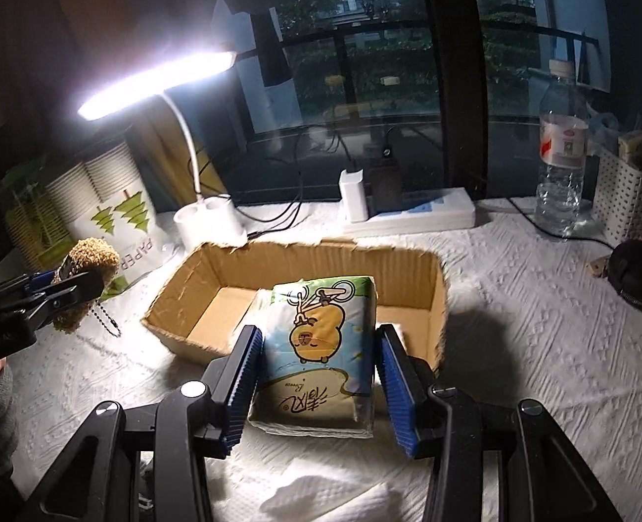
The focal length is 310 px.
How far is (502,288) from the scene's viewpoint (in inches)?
11.02

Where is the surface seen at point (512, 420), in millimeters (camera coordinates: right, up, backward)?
(54, -45, -65)

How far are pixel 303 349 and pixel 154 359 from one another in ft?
0.894

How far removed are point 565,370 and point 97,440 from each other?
11.94 inches

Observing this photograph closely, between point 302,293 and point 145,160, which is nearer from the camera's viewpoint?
point 302,293

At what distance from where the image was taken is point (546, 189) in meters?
0.289

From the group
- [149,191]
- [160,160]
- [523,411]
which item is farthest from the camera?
[149,191]

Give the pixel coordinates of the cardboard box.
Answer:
(438, 293)

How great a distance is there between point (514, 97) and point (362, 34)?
0.923 ft

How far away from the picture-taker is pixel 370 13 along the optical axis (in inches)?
14.60

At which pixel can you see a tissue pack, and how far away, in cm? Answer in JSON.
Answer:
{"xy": [322, 354], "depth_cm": 10.8}

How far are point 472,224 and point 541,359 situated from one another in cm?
21.2

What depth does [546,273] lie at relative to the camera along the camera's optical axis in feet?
0.907

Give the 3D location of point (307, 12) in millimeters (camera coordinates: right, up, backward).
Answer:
(-21, 425, -393)

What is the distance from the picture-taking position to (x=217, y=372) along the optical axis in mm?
89

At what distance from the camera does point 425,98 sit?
0.445 m

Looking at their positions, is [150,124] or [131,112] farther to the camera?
[150,124]

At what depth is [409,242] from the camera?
0.375m

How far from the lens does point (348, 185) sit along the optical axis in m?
0.365
